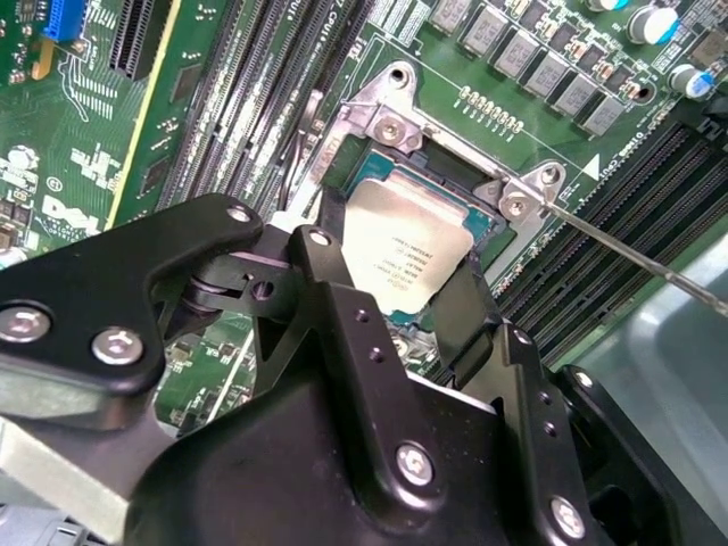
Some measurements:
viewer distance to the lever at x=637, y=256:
10.3 centimeters
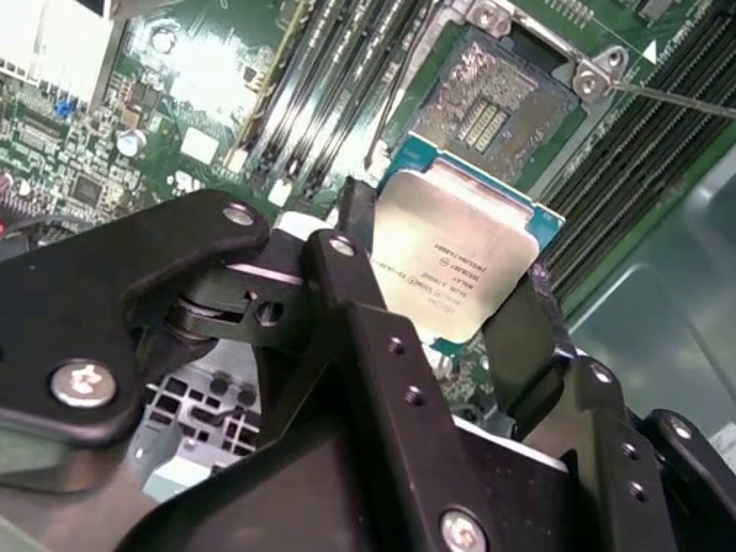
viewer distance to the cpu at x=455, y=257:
14.5 centimeters
